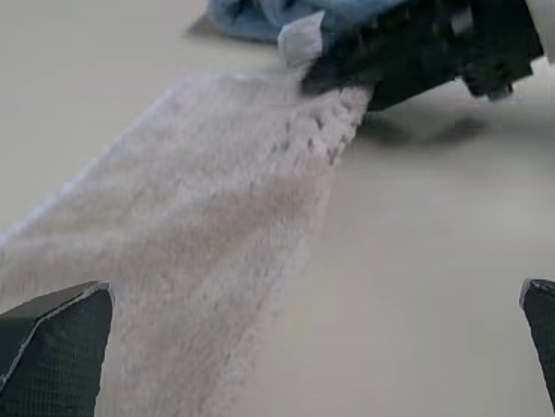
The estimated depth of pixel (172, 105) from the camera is 309 mm.
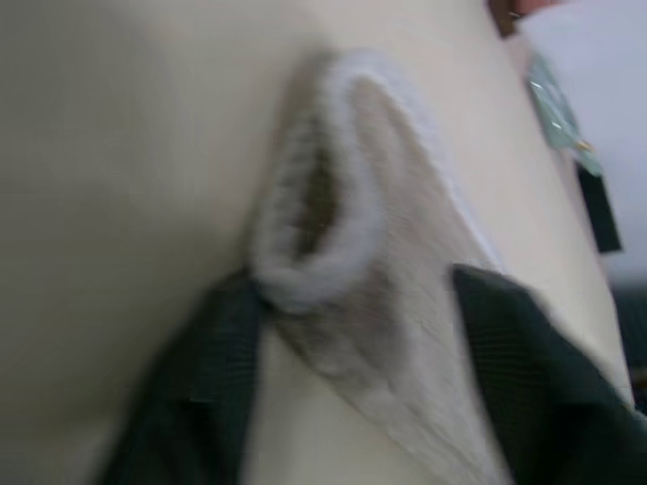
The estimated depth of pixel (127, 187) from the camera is 73 mm.
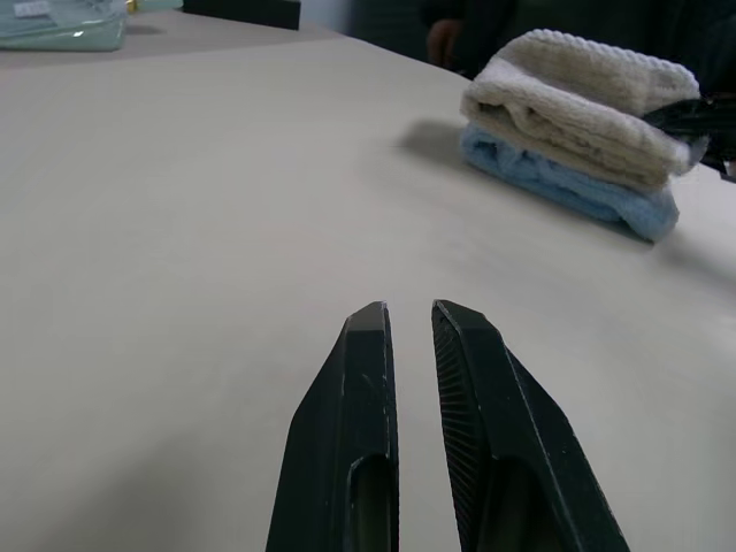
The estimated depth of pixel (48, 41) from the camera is 392 mm.
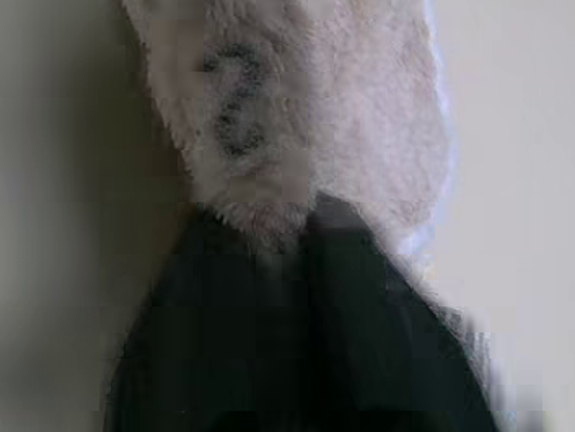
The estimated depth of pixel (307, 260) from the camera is 74 mm.
